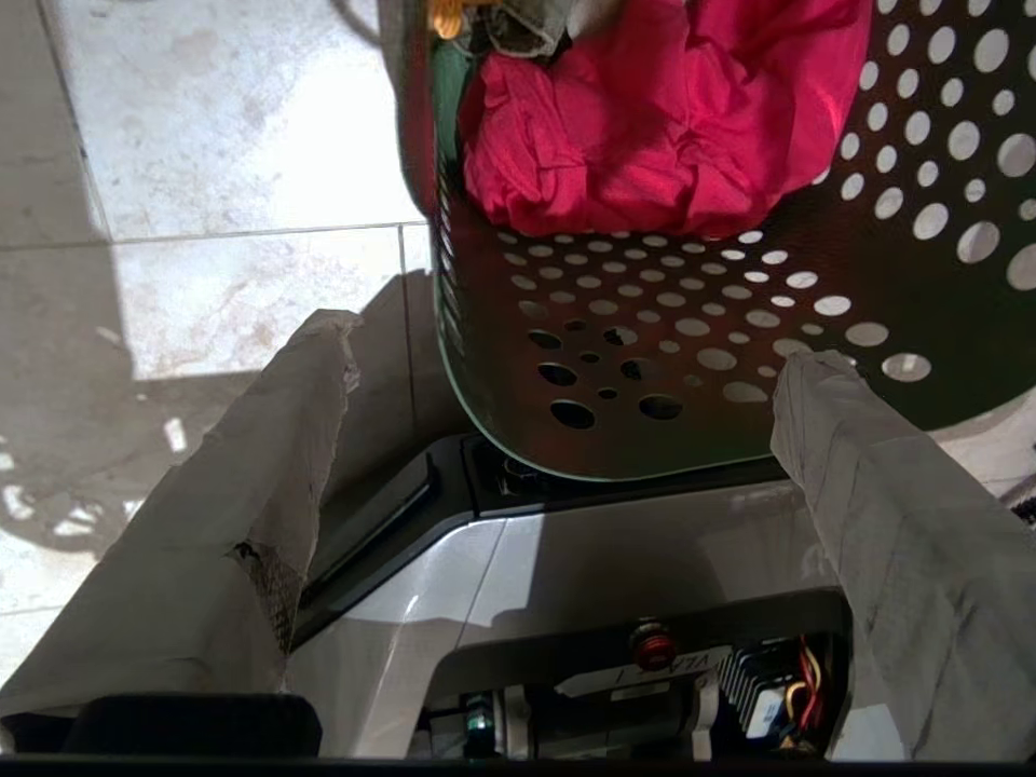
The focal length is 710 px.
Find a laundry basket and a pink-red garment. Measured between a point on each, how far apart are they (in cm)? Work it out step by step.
Laundry basket: pixel (946, 266), depth ≈ 33.0 cm
Pink-red garment: pixel (654, 136), depth ≈ 35.3 cm
Difference across the image ≈ 15.0 cm
Depth difference = 35.3 − 33.0 = 2.3 cm
Distance = √(difference across the image² + depth difference²) = √(15.0² + 2.3²) = 15.2 cm
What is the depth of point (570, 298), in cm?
36.9
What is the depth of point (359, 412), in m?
0.605
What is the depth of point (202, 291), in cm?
52.6
